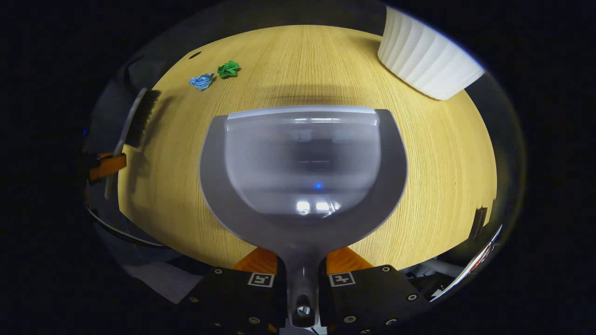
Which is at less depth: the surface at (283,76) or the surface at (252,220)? The surface at (252,220)
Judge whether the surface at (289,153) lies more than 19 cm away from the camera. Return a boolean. False
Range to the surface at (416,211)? About 12.2 cm
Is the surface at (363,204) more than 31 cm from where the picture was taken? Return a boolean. False
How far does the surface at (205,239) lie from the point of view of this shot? About 13.6 cm
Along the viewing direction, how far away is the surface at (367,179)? About 13.6 cm
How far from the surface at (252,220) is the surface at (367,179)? About 11.9 cm
